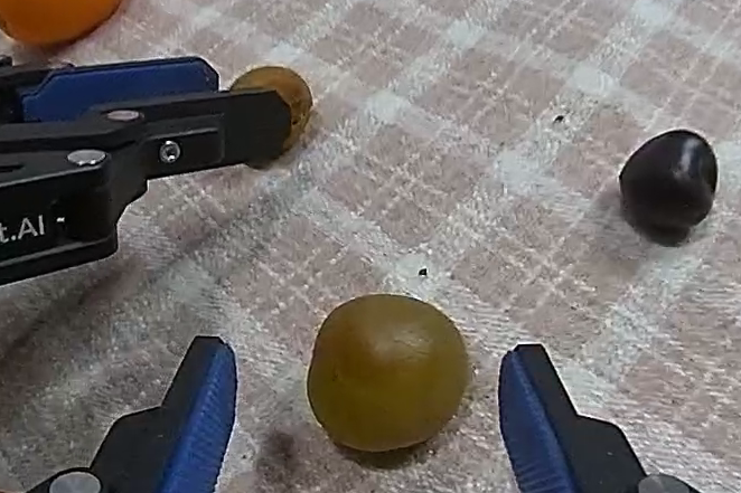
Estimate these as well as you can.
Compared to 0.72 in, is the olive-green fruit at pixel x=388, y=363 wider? yes
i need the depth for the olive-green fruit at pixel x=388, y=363 Maybe 12.8 cm.
